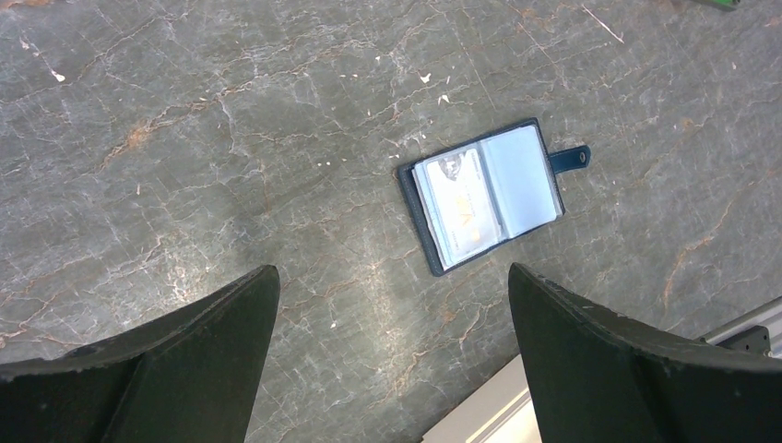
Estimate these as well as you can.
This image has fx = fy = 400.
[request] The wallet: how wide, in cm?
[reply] I'd say 10.0 cm.
